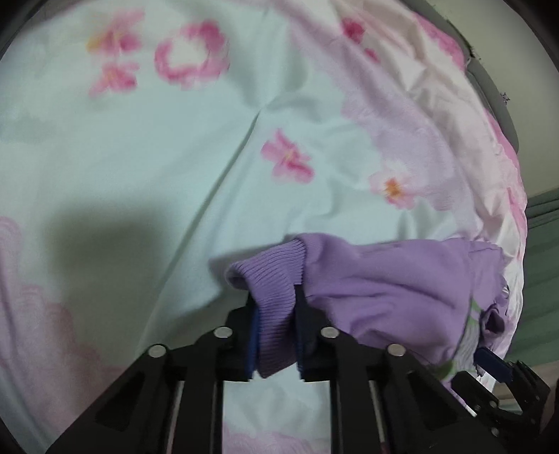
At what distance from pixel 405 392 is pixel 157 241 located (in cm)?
12.4

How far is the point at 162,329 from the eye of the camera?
92 mm

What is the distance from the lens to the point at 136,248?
0.311 feet

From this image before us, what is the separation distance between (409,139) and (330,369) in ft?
0.82

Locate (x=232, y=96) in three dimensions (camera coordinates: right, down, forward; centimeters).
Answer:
(-3.4, -9.5, 13.6)

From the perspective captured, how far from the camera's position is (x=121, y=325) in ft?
0.27

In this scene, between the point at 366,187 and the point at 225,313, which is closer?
the point at 225,313

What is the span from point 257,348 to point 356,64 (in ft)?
0.89

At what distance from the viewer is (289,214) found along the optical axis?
13.8 cm

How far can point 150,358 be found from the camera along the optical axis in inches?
2.31

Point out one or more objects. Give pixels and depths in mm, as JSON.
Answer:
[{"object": "bed cover", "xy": [154, 155], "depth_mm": 104}]

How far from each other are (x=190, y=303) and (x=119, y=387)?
0.202 ft

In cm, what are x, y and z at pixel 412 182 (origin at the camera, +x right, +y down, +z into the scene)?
(13.8, -4.7, 19.4)

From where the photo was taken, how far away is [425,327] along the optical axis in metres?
0.13

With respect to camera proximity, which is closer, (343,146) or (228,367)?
(228,367)

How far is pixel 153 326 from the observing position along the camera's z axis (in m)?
0.09

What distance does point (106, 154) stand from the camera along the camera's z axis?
89 mm

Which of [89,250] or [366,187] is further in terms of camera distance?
[366,187]
